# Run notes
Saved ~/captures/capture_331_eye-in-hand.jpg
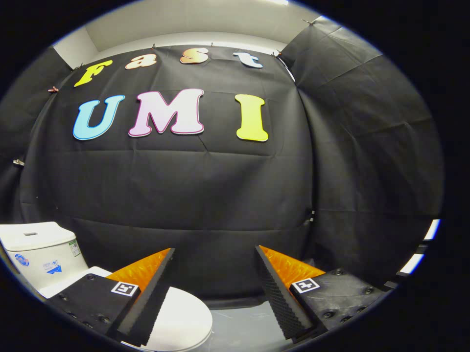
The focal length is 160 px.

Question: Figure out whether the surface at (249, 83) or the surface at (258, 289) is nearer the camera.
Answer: That's the surface at (258, 289).

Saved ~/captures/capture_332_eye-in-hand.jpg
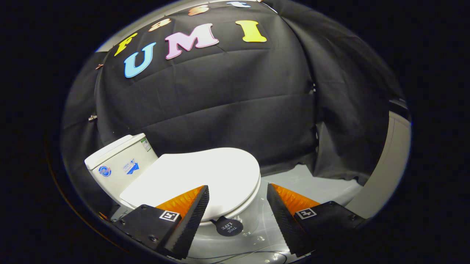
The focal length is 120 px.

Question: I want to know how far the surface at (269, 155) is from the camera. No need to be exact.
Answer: Looks like 0.82 m.

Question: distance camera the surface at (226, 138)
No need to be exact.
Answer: Its depth is about 0.74 m.

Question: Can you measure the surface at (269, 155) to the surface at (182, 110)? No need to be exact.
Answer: Roughly 0.66 m.

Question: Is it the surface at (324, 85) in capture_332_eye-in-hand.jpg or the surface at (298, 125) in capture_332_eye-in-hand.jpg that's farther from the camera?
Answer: The surface at (298, 125) in capture_332_eye-in-hand.jpg, by depth.

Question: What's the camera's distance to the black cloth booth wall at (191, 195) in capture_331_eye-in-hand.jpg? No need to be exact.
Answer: The camera is 0.64 m from the black cloth booth wall at (191, 195) in capture_331_eye-in-hand.jpg.

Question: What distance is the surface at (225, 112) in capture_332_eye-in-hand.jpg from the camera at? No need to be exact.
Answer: Around 0.68 m.

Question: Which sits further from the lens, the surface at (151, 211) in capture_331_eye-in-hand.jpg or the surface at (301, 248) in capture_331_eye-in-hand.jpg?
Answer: It's the surface at (301, 248) in capture_331_eye-in-hand.jpg.

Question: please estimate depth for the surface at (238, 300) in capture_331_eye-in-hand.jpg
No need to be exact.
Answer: Depth: 0.59 m.

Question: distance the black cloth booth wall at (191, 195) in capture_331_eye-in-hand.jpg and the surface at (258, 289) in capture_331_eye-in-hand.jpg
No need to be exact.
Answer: Somewhere around 0.67 m.

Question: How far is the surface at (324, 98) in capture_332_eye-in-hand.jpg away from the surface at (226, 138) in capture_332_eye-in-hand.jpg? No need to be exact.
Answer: 0.71 m

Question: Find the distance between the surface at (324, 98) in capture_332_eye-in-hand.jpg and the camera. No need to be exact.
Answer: It's 0.59 m away.

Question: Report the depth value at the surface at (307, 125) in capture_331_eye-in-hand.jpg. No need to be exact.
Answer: Roughly 0.82 m from the viewpoint.

